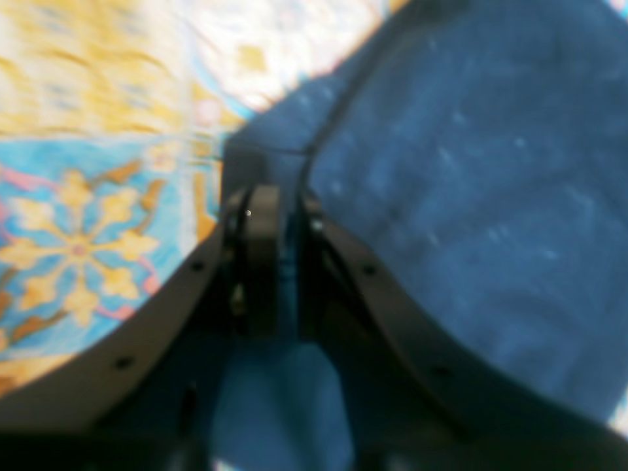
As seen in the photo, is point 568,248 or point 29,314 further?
point 568,248

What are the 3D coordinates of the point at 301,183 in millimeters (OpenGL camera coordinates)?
(-6, 22, -152)

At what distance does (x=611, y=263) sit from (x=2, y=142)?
0.920 feet

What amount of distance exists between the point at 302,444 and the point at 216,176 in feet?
0.413

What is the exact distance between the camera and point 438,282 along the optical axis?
0.170 meters

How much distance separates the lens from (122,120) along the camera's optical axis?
0.145 meters

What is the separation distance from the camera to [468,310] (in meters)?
0.173

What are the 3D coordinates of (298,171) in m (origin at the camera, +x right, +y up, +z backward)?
(-0.007, 0.027, -0.152)

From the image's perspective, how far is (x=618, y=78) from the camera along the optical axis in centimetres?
17.7

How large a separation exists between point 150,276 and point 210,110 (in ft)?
0.256

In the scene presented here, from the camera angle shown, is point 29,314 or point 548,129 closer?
point 29,314

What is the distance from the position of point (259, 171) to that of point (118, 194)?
6.2 centimetres

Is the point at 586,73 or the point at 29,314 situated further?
the point at 586,73

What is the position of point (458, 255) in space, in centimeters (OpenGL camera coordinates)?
(6.5, -0.9, -17.1)

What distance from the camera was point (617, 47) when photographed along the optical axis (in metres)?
0.176

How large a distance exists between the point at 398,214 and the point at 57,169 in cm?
14.7

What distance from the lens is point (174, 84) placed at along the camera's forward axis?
0.149 metres

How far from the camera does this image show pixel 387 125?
0.518 feet

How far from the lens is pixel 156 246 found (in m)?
0.153

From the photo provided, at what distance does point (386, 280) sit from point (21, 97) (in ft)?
0.521

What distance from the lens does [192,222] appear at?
15.5 cm
